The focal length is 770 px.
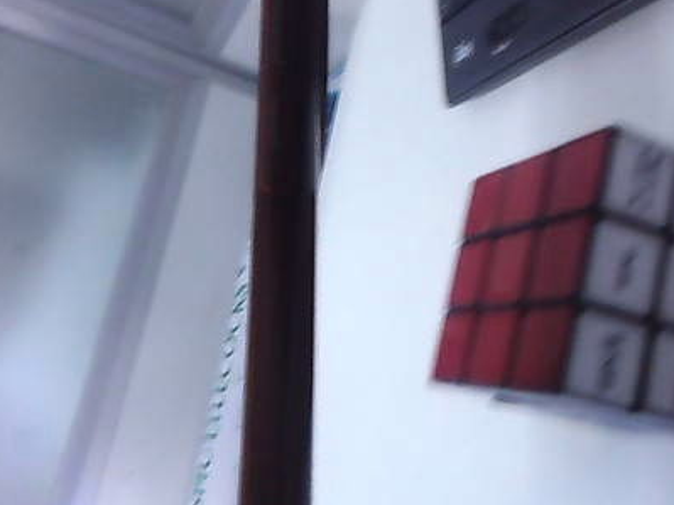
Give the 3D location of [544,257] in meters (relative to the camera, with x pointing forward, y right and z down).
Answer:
(0.163, 0.044, 0.001)

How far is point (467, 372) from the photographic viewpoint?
7.11 inches

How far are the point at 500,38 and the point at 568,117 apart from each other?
48 millimetres

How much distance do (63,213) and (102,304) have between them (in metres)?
0.090

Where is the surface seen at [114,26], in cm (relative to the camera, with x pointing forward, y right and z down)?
(71.3, -20.2, -20.5)

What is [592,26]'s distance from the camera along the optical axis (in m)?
0.267

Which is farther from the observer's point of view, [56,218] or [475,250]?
[56,218]

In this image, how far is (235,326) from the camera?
63.5 cm

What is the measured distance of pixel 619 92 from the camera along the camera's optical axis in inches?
10.11

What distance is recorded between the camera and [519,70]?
308mm

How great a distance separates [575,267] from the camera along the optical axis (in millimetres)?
153

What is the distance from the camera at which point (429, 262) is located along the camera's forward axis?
1.166 ft

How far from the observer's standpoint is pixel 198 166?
0.747 m

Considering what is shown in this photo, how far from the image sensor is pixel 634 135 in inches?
6.19

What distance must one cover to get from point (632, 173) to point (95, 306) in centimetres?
61.6

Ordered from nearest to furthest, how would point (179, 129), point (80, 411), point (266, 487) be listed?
point (266, 487)
point (80, 411)
point (179, 129)

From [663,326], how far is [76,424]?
0.613 meters

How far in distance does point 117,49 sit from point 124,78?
28 mm

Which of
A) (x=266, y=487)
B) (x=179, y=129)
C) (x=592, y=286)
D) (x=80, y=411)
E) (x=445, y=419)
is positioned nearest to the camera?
(x=266, y=487)

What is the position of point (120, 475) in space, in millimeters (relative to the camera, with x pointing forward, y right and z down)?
(669, -189, 195)

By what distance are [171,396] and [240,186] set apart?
212mm

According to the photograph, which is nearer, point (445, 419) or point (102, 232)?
point (445, 419)

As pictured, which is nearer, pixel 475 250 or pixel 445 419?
pixel 475 250
